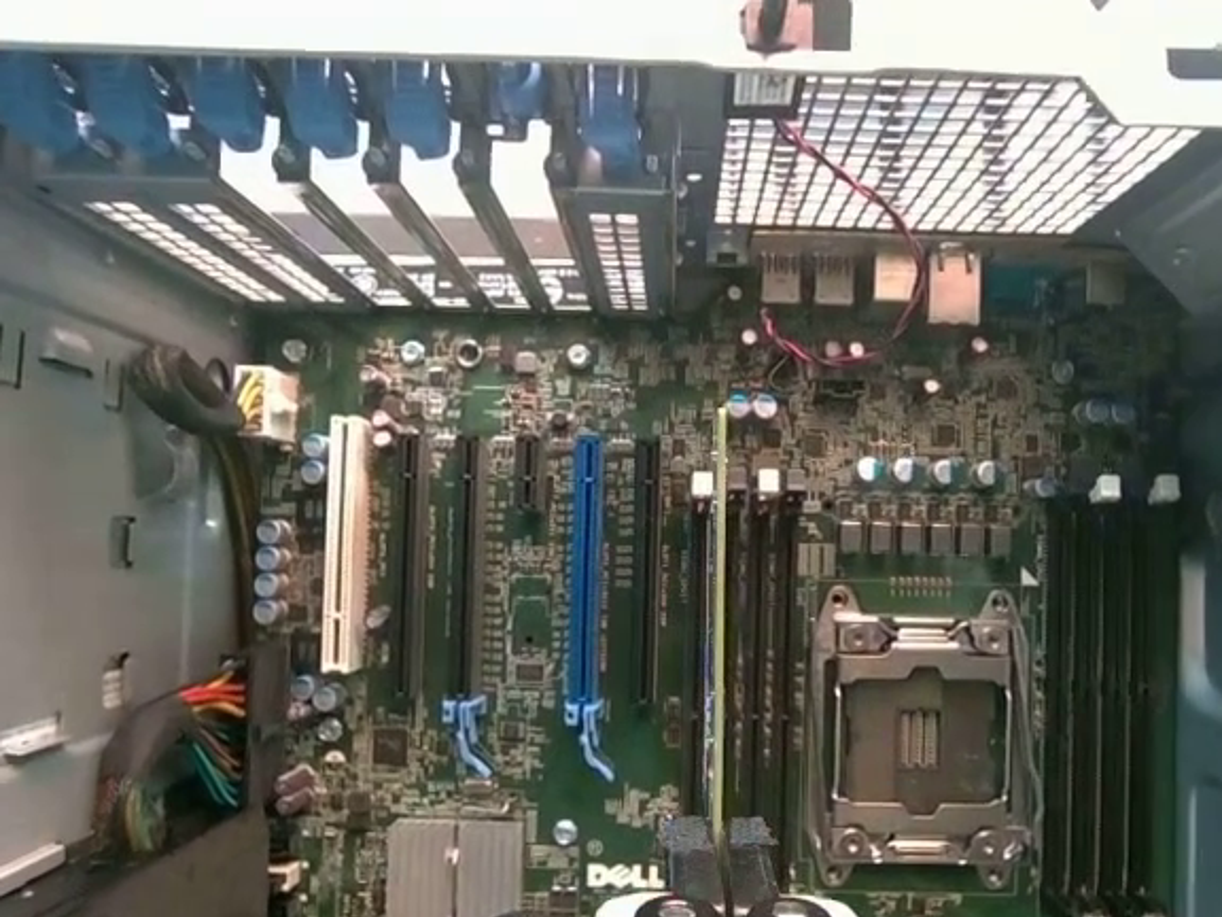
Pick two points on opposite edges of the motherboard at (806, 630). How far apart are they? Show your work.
True span ≈ 31.0 cm
Edge pixels: (285, 633), (1172, 628)
Apparent span = √((1172 - 285)² + (633 - 628)²) = 887 px
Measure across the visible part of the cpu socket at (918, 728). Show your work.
True span ≈ 8.3 cm
Edge pixels: (918, 618), (918, 862)
Apparent span = 862 - 618 = 244 px
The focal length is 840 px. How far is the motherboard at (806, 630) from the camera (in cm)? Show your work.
Distance from the camera = focal length × true span / apparent span = 840 × 31.0 / 887 = 29.4 cm
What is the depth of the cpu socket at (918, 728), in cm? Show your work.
Distance from the camera = focal length × true span / apparent span = 840 × 8.3 / 244 = 28.6 cm
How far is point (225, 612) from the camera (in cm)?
28.5
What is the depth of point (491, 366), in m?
0.29
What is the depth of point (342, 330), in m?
0.29
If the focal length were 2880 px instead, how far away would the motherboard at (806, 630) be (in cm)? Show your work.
Distance from the camera = focal length × true span / apparent span = 2880 × 31.0 / 887 = 100.7 cm
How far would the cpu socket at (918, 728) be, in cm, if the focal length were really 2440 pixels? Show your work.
Distance from the camera = focal length × true span / apparent span = 2440 × 8.3 / 244 = 83.0 cm
